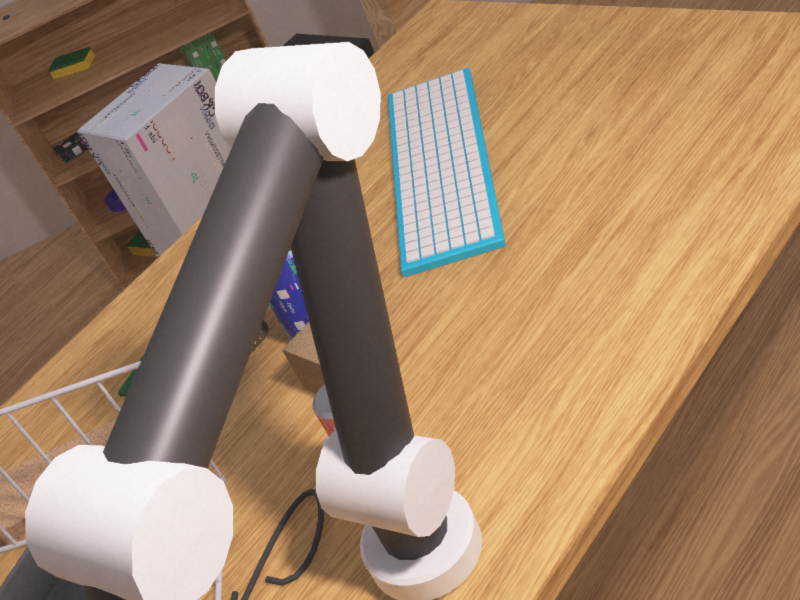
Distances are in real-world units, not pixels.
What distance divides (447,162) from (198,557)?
0.889 meters

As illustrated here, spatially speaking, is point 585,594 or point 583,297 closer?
point 583,297

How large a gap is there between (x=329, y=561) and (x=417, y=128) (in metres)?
0.706

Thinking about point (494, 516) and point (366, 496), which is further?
point (494, 516)

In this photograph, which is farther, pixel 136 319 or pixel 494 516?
pixel 136 319

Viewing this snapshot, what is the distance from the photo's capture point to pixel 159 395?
2.132 feet

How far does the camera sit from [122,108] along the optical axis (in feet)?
7.963

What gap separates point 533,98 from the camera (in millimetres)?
1511

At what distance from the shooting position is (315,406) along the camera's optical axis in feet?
3.260

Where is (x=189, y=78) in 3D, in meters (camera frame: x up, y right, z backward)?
(0.499, -0.474, -2.423)

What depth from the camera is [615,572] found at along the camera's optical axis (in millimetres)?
1887

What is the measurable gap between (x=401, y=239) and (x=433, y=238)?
0.147 feet

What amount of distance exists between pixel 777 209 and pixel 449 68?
0.642 m

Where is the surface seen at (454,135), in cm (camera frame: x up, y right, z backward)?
(22.6, 7.5, -147.8)

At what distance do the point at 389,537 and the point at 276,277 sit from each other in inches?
12.48

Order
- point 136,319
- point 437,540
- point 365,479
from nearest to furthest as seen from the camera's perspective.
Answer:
point 365,479 → point 437,540 → point 136,319

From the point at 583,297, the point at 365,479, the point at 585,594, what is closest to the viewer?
the point at 365,479

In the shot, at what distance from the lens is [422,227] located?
1.346 m

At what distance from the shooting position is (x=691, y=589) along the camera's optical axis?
1814 millimetres

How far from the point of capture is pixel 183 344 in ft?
2.183

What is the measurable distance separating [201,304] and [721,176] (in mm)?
771

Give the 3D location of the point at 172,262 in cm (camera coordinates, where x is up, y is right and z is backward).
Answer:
(5.3, -32.1, -151.9)

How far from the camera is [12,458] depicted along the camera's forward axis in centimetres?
131.4
